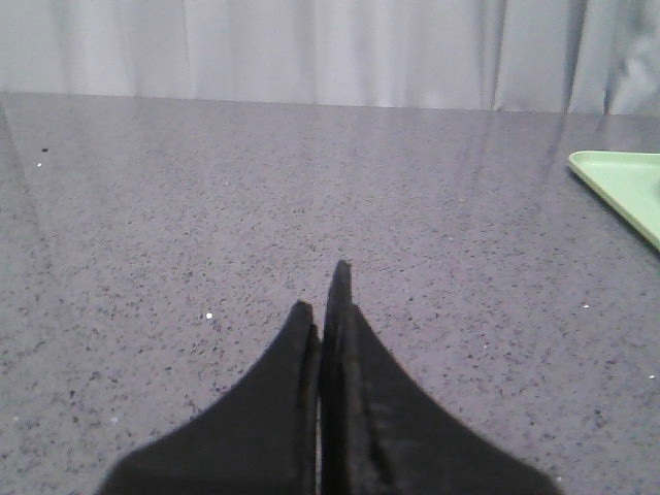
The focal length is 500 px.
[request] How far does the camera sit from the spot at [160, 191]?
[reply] Approximately 44.3 centimeters.
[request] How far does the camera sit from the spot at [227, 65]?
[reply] Approximately 72.0 centimeters.
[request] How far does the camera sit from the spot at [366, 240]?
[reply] Approximately 37.3 centimeters.
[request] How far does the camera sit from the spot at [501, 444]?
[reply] Approximately 21.5 centimeters.
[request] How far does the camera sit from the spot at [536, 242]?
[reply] Approximately 37.7 centimeters.
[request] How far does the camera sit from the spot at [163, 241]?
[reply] Approximately 36.2 centimeters.
